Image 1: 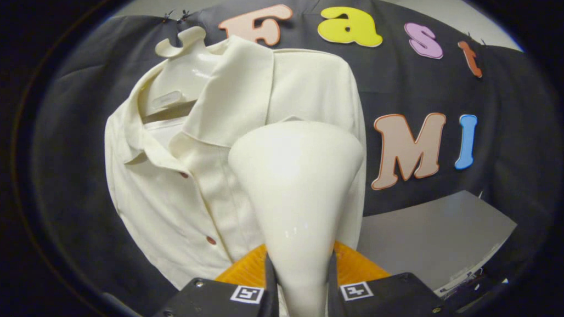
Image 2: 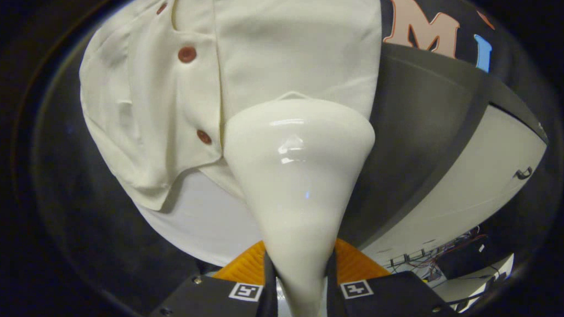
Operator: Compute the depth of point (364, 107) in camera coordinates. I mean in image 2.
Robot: 11.3 cm
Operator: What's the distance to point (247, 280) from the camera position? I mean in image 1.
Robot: 7.4 cm
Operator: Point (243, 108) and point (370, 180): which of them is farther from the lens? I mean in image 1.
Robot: Point (370, 180)
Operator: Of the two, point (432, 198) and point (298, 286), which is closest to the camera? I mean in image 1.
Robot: Point (298, 286)
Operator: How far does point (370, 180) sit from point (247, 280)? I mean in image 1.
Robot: 61.4 cm
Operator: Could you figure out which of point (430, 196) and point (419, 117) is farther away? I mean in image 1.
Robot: Point (430, 196)
